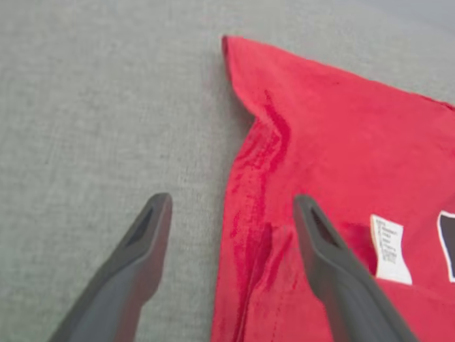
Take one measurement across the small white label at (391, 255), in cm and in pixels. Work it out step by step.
Physical span ~ 3.2 cm
Opposite edges: (387, 220), (394, 280)
Span in pixels = sqrt((394 - 387)**2 + (280 - 220)**2) = 60 px
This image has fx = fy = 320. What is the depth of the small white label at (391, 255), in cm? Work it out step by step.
Depth = focal length * physical span / span in pixels = 320 * 3.2 / 60 = 17.1 cm
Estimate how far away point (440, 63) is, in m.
0.317
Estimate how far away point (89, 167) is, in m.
0.151
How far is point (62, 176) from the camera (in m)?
0.145
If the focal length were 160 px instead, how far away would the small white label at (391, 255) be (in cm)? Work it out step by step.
Depth = focal length * physical span / span in pixels = 160 * 3.2 / 60 = 8.5 cm
